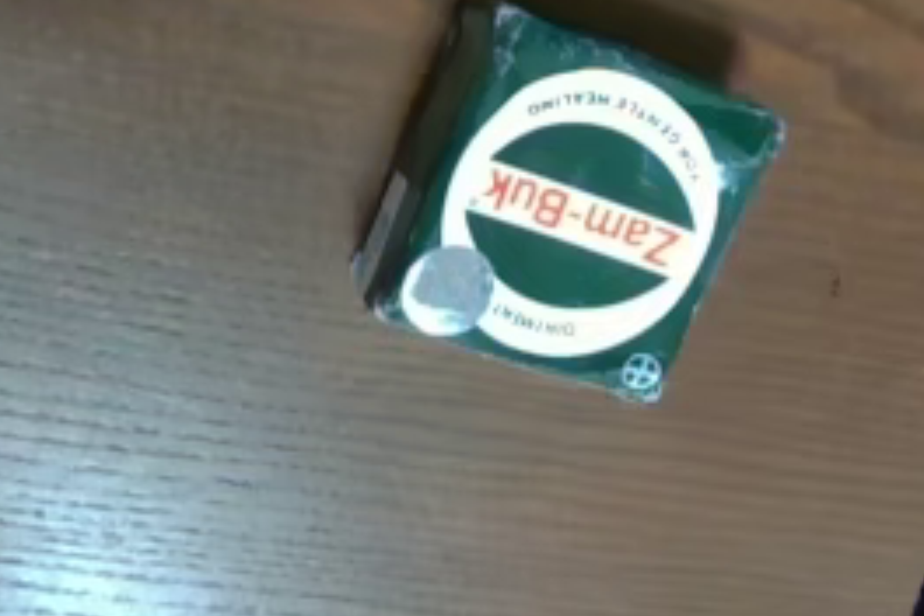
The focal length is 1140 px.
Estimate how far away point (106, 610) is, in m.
0.237
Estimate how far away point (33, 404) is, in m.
0.224
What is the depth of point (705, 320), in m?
0.254
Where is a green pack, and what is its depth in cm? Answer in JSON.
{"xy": [582, 162], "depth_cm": 20.9}
